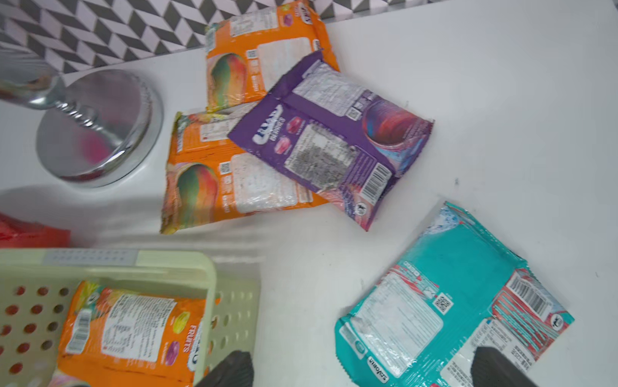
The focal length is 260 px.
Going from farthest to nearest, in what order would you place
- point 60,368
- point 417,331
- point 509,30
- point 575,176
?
point 509,30
point 60,368
point 575,176
point 417,331

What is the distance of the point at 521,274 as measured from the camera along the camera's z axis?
194mm

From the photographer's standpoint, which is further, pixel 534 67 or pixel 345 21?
pixel 345 21

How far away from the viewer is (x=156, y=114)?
1.206ft

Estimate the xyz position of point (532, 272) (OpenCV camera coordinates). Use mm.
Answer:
(200, 66, 200)

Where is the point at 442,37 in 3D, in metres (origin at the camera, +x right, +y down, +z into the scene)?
(0.173, -0.186, 0.319)

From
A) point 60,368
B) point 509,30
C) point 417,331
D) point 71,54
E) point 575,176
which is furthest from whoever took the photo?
point 71,54

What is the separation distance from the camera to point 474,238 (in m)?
0.210

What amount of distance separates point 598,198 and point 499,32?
0.705ft

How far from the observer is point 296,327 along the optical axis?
0.240 meters

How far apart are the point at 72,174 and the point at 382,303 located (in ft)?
1.218

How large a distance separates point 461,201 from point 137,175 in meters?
0.379

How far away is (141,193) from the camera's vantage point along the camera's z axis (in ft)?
1.099

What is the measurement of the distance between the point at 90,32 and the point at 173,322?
0.378 m

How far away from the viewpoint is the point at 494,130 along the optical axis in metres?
0.259

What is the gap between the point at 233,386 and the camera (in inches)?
3.20

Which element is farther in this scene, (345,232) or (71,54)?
(71,54)

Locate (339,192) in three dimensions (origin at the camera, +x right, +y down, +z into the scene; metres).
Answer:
(0.032, 0.000, 0.247)

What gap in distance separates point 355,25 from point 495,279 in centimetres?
33.9

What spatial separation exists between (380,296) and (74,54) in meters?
0.513

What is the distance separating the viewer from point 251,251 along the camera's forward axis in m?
0.277

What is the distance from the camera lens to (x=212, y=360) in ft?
0.599

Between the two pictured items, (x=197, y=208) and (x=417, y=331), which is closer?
(x=417, y=331)
